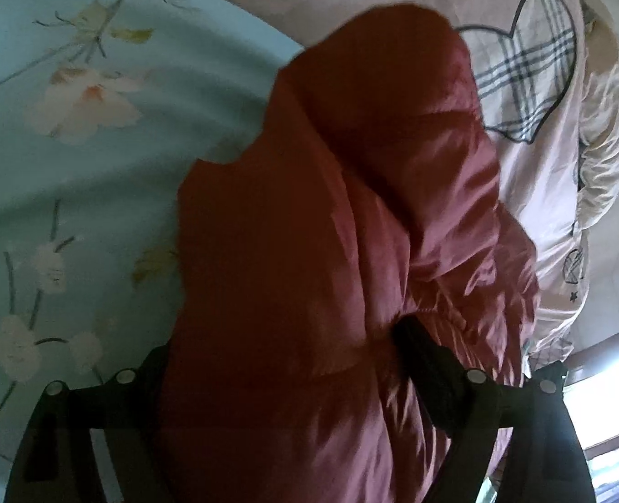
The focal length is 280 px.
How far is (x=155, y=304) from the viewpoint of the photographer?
12.2 cm

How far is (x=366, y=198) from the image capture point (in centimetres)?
9.8

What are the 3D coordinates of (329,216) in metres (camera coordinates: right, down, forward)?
(0.006, -0.011, 0.086)

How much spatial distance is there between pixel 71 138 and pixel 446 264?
0.200 m

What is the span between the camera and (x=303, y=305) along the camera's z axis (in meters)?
0.077

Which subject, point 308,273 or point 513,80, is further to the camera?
point 513,80

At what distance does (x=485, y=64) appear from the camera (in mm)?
181

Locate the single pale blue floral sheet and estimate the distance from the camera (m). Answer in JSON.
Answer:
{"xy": [63, 172], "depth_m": 0.093}

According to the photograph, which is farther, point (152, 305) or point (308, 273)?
point (152, 305)

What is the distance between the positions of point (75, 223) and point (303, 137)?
4.41 inches

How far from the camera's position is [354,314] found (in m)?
0.083

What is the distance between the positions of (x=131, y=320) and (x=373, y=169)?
0.412ft

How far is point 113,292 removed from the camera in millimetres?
108

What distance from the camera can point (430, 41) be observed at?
0.084 meters

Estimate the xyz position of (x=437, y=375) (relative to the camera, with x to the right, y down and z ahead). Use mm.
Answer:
(40, 38, 75)

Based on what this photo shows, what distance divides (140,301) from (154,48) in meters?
0.155

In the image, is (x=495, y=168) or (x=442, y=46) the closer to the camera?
(x=442, y=46)

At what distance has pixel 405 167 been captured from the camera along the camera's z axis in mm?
97
